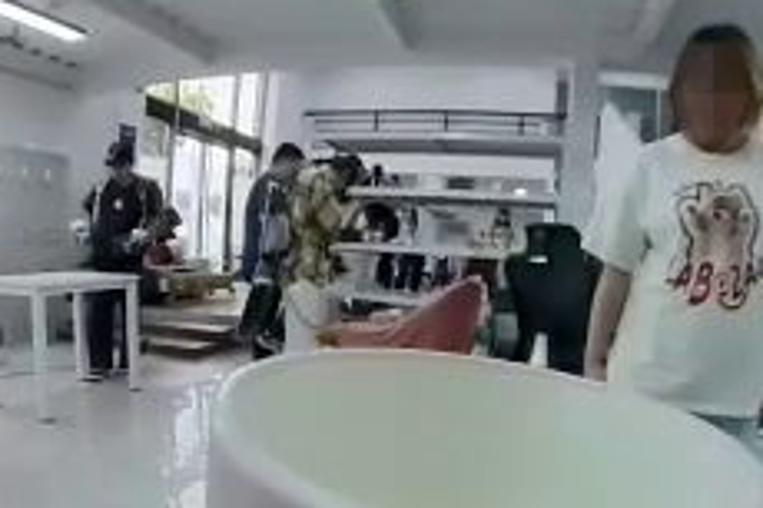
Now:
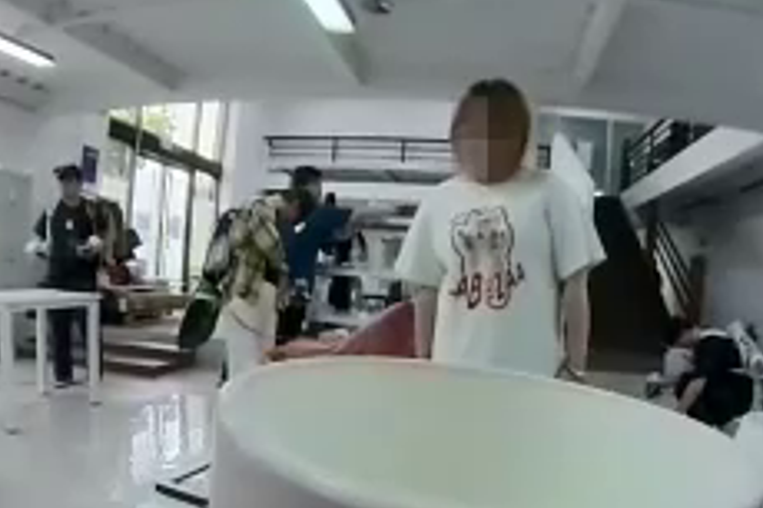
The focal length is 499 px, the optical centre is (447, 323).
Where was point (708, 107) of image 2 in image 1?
out of view
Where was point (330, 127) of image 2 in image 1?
[373, 100]
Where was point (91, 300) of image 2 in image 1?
[129, 281]
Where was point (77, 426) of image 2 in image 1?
[117, 413]
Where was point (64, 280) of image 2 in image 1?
[103, 261]
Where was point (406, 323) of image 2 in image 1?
[468, 303]
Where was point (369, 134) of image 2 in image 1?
[414, 107]
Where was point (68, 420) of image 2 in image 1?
[106, 406]
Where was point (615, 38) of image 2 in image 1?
out of view
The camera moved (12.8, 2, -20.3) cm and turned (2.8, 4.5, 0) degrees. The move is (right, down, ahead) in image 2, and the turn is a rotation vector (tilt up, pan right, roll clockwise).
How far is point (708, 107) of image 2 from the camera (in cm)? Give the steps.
In image 1: out of view, so can't triangulate
Depth ≈ 387.9 cm
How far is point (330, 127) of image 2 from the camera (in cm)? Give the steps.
In image 1: (373, 100)
Lens distortion: too large to triangulate
Depth ≈ 510.7 cm
